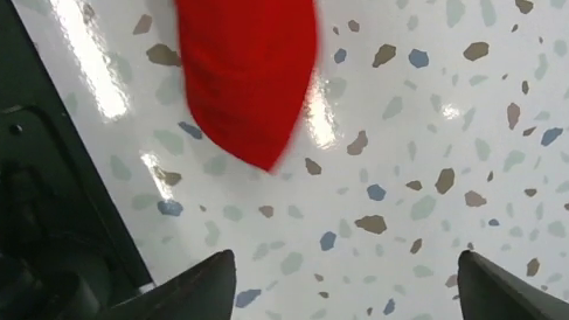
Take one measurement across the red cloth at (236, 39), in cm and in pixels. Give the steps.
Real span: about 8.3 cm
Edges: (181, 50), (315, 24)
Apparent span = sqrt((315 - 181)^2 + (50 - 24)^2) = 136 px
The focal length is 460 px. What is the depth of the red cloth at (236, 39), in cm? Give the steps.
Depth = focal length * real span / apparent span = 460 * 8.3 / 136 = 28.1 cm
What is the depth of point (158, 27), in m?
0.264
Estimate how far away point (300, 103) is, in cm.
30.3
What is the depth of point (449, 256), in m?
0.388
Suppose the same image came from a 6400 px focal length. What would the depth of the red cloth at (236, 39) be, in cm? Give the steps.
Depth = focal length * real span / apparent span = 6400 * 8.3 / 136 = 390.6 cm
